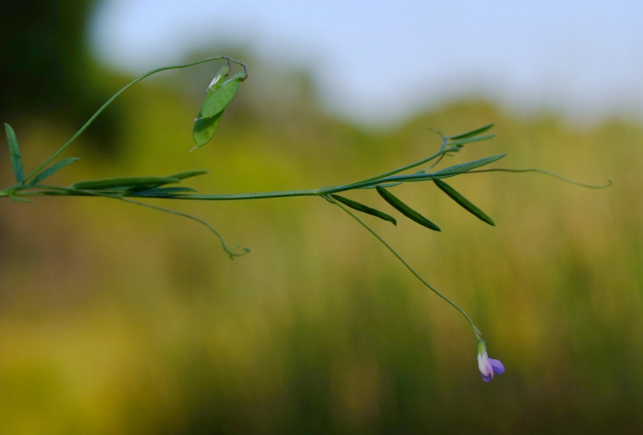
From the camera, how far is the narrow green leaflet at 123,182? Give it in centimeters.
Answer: Close to 9.6 centimeters.
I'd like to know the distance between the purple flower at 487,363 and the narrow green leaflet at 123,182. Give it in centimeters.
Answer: Approximately 6.5 centimeters.
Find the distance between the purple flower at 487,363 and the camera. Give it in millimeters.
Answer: 121 millimeters.
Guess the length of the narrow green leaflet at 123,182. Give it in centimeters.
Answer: It's about 1.4 centimeters long.
